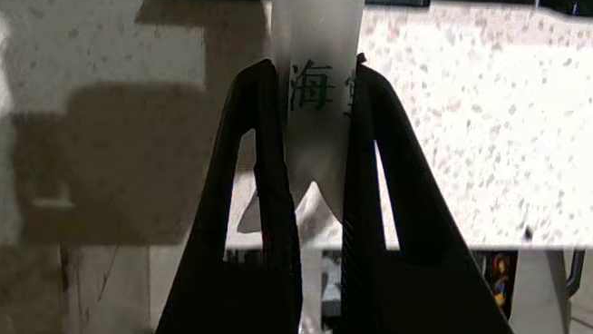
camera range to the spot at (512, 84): 242 mm.
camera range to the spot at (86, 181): 233 mm.
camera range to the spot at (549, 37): 237 mm.
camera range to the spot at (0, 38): 207 mm.
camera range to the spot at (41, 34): 209 mm.
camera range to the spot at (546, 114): 248 mm.
